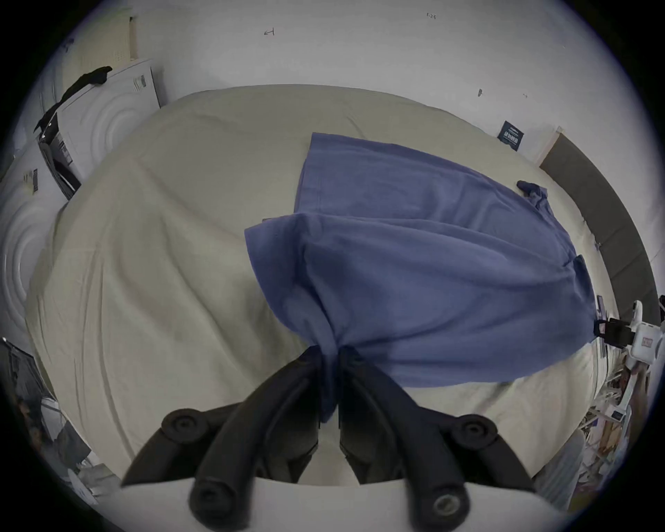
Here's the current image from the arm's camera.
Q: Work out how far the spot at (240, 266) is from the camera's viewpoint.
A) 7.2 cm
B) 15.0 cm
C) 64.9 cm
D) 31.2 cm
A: B
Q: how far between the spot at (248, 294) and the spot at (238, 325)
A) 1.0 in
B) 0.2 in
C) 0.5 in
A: A
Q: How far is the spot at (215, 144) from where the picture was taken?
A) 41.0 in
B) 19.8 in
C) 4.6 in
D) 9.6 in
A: D
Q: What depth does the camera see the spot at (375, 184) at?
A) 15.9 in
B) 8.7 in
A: B
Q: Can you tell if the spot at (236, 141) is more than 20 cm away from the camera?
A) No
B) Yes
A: B
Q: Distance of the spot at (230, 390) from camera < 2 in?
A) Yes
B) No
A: B
